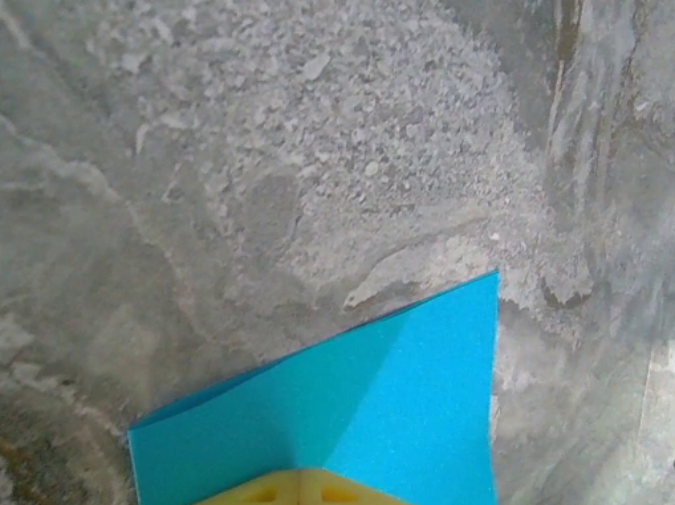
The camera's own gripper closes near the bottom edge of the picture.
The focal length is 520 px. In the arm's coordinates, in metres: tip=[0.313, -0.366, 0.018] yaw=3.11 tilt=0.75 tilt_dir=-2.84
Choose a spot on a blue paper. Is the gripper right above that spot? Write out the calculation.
Blue paper: pixel (381, 404)
Spot straight below the gripper: (287, 494)
Error right in the image: about 0.024 m
Error up in the image: about 0.011 m
Image right, in the arm's axes = (cos(yaw), sin(yaw)) = (cos(3.11), sin(3.11)) = (-1.000, 0.032)
Image up, in the arm's axes = (-sin(yaw), cos(yaw)) = (-0.032, -1.000)
Move = error right * image right + error up * image up = 0.024 * (-1.000, 0.032) + 0.011 * (-0.032, -1.000) = (-0.024, -0.010) m
Goal = tip + move = (0.313, -0.366) + (-0.024, -0.010) = (0.289, -0.376) m
Distance to move = sqrt((-0.024)^2 + (-0.010)^2) = 0.026 m
Lined up (within 0.02 m)? 0.026 >= 0.02, so no
